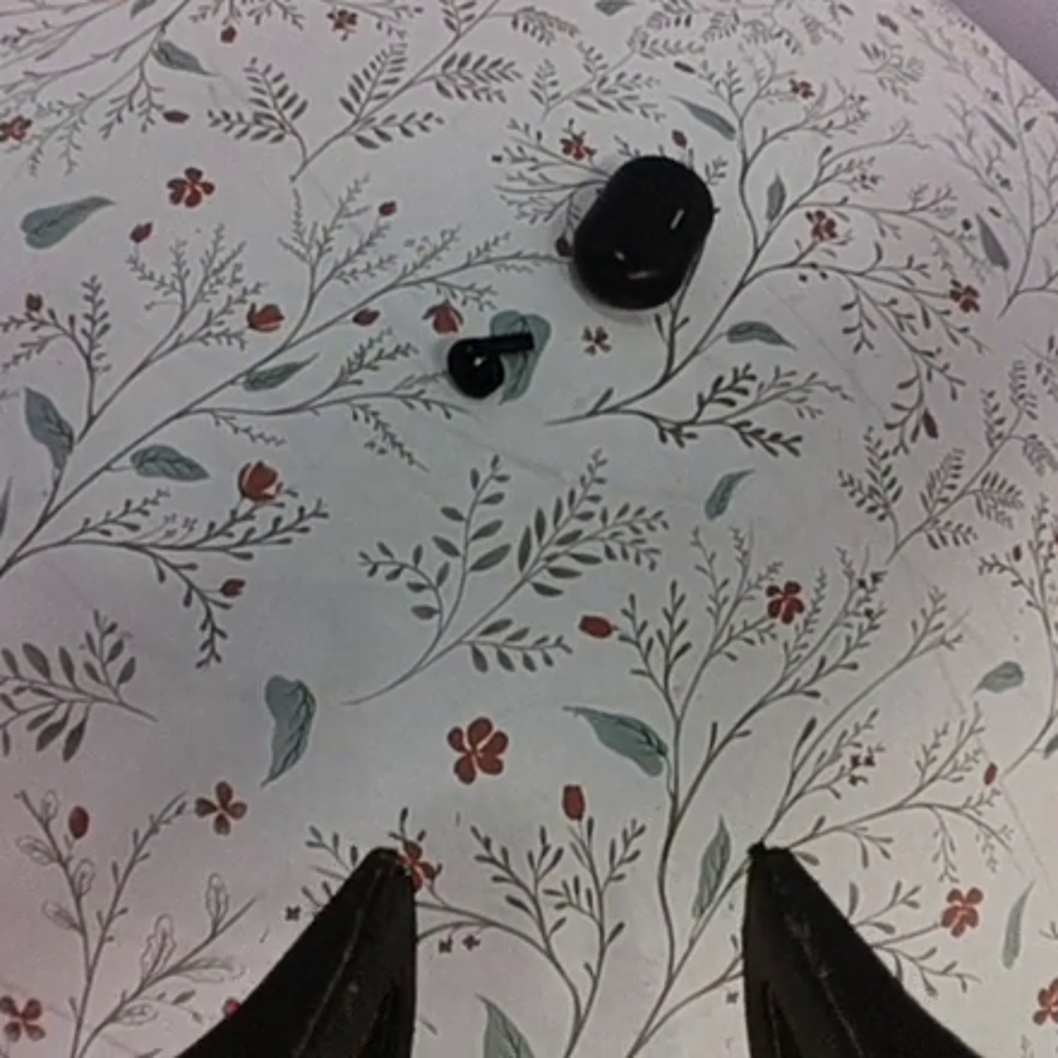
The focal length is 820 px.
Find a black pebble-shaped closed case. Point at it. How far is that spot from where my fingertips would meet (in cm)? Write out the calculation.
Where the fingertips would meet: at (581, 885), depth ≈ 9.4 cm
Black pebble-shaped closed case: at (639, 231), depth ≈ 25.7 cm
Ahead = object depth - fingertip depth = 25.7 - 9.4 = 16.3 cm
Right of the fingertips ≈ 1.9 cm
Down from the fingertips ≈ -12.9 cm
Straight-line distance = sqrt(ahead^2 + right^2 + down^2) = sqrt(16.3^2 + 1.9^2 + (-12.9)^2) = 20.9 cm
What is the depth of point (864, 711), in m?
0.24
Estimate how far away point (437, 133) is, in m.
0.28
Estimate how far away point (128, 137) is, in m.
0.24
